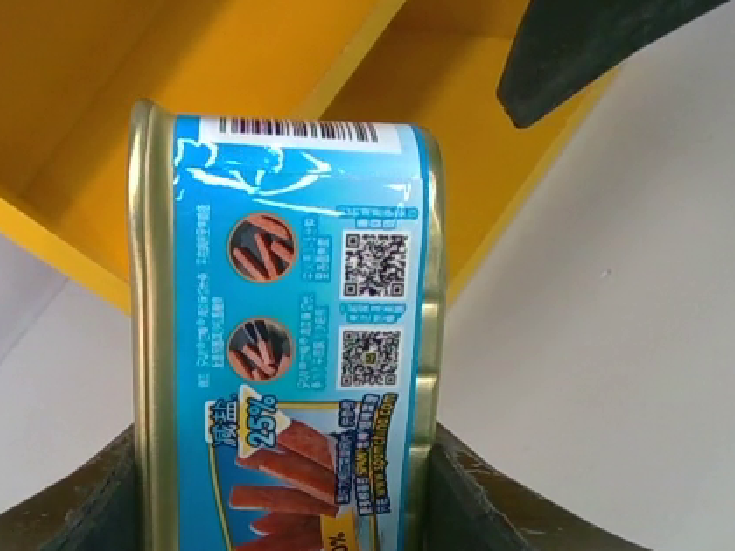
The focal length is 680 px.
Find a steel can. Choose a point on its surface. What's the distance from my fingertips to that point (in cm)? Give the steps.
Where the fingertips would meet: at (287, 432), depth ≈ 14.9 cm
Steel can: at (289, 280), depth ≈ 10.8 cm
Ahead = object depth − fingertip depth = 10.8 − 14.9 = -4.1 cm
Right of the fingertips ≈ 0.1 cm
Down from the fingertips ≈ -2.9 cm
Straight-line distance = √(ahead² + right² + down²) = √((-4.1)² + 0.1² + (-2.9)²) = 5.0 cm
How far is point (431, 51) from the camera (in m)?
0.578
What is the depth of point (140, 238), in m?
0.105
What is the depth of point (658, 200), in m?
0.412
